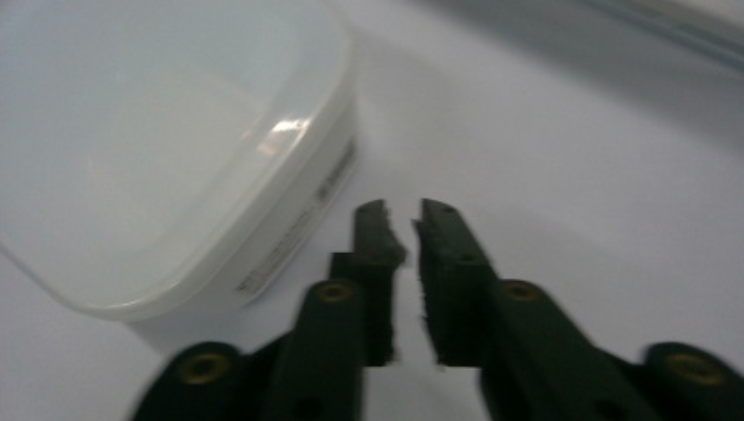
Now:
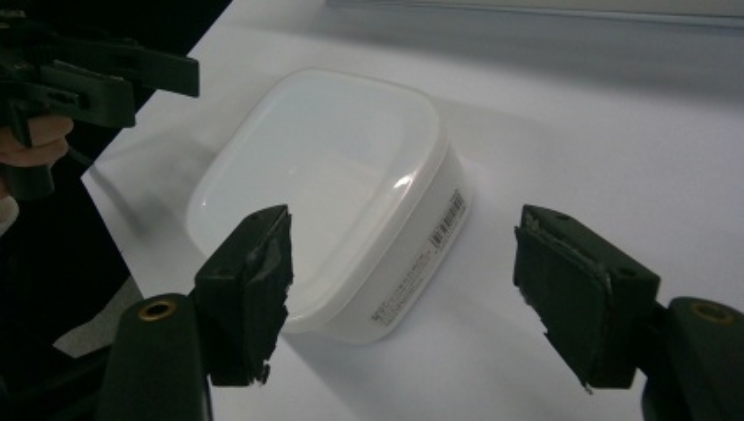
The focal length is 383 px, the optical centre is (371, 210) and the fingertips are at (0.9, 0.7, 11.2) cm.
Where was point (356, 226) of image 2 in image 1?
[226, 176]
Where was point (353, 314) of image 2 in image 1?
[215, 288]
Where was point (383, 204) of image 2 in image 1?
[265, 150]
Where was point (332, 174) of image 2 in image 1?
[189, 96]
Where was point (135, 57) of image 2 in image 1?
out of view
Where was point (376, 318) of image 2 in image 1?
[241, 288]
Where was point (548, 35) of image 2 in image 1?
out of view
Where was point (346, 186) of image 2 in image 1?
[211, 118]
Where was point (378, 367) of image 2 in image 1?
[238, 339]
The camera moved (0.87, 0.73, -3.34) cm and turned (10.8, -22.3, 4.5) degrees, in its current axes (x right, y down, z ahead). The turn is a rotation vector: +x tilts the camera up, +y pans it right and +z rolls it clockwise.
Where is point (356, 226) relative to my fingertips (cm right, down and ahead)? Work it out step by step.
Same point in image 1: (226, 176)
Lens distortion: small
Without the rotation = (226, 176) rotated by (-10.8, 22.3, -4.5) degrees = (382, 254)
Parallax in y = 254 - 226 = 28 px
Pixels from centre = 254 - 210 = 44 px
Depth = (focal length * move down - pixels from centre * move ahead) / parallax = (383 * 0.73 - 44 * (-3.34)) / 28 = (279.59 - (-146.96)) / 28 = 426.55 / 28 = 15.2 cm
Right of the camera = (x - centre x) * depth / focal length = (356 - 371) * 15.2 / 383 = -0.6 cm
Down from the camera = (y - centre y) * depth / focal length = (226 - 210) * 15.2 / 383 = 0.6 cm
From the fingertips = (right, down, depth) - fingertips = (-0.6, 0.6, 15.2) - (0.9, 0.7, 11.2) = (-1.5, -0.1, 4.0) cm
Between the fingers? no
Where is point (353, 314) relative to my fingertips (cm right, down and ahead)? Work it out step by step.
Same point in image 1: (215, 288)
Lens distortion: small
Without the rotation = (215, 288) rotated by (-10.8, 22.3, -4.5) degrees = (377, 365)
Parallax in y = 365 - 314 = 51 px
Pixels from centre = 365 - 210 = 155 px
Depth = (focal length * move down - pixels from centre * move ahead) / parallax = (383 * 0.73 - 155 * (-3.34)) / 51 = (279.59 - (-517.7)) / 51 = 797.29 / 51 = 15.6 cm
Right of the camera = (x - centre x) * depth / focal length = (353 - 371) * 15.6 / 383 = -0.7 cm
Down from the camera = (y - centre y) * depth / focal length = (314 - 210) * 15.6 / 383 = 4.2 cm
From the fingertips = (right, down, depth) - fingertips = (-0.7, 4.2, 15.6) - (0.9, 0.7, 11.2) = (-1.6, 3.5, 4.4) cm
Between the fingers? no
